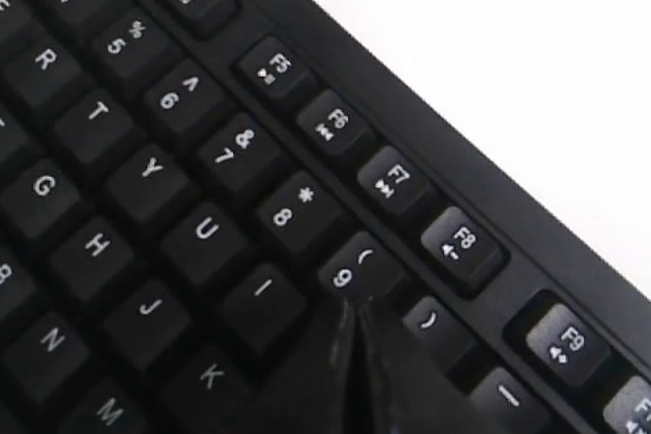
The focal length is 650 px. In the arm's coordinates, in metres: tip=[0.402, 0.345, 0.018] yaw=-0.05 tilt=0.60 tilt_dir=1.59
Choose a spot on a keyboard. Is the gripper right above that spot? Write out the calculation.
Keyboard: at (173, 158)
Going straight down, the gripper lands at: (355, 380)
Gap right in the picture ≈ -0.040 m
Gap up in the picture ≈ 0.046 m
Picture right, in the arm's axes = (cos(yaw), sin(yaw)) = (cos(-0.05), sin(-0.05)) = (0.999, -0.050)
Picture up, in the arm's axes = (-sin(yaw), cos(yaw)) = (0.050, 0.999)
Move = gap right * picture right + gap up * picture up = -0.040 * (0.999, -0.050) + 0.046 * (0.050, 0.999) = (-0.038, 0.048) m
Goal = tip + move = (0.402, 0.345) + (-0.038, 0.048) = (0.364, 0.393) m
Length of the move = sqrt((-0.038)^2 + 0.048^2) = 0.061 m
Lined up (within 0.02 m)? 0.061 >= 0.02, so no
